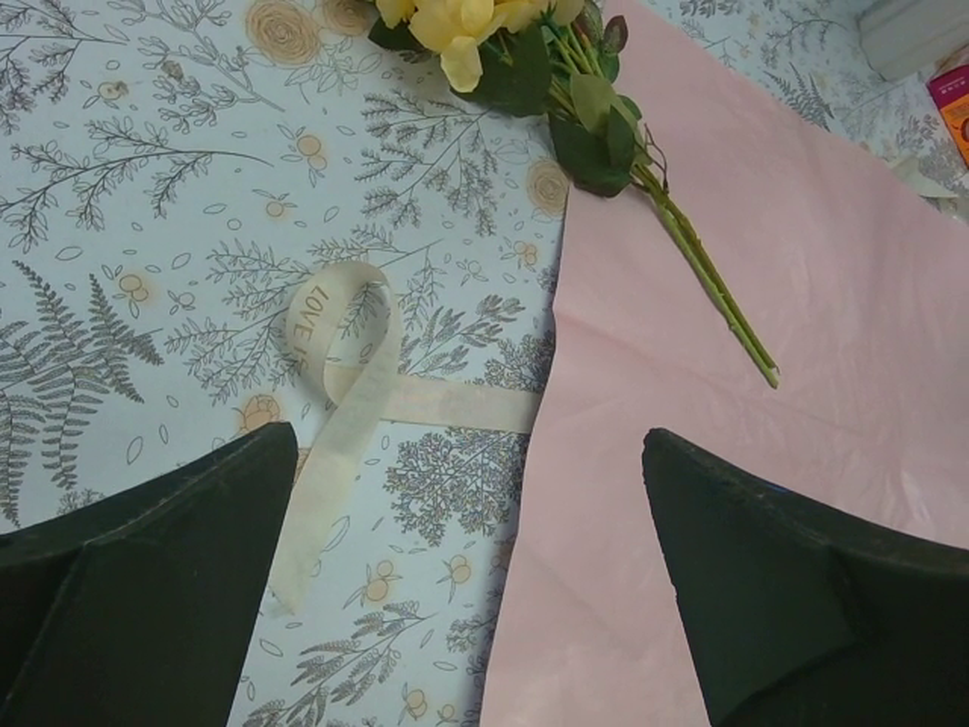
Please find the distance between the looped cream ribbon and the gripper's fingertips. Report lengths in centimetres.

16.1 cm

